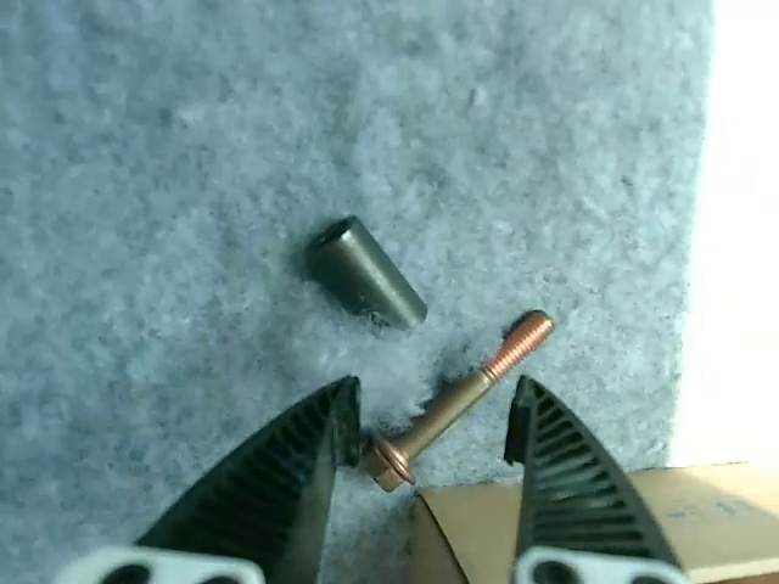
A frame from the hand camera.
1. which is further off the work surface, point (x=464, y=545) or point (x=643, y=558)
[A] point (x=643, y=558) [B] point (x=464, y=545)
[A]
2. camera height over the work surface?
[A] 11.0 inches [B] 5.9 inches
[B]
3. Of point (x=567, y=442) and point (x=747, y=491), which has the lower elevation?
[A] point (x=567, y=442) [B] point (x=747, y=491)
[B]
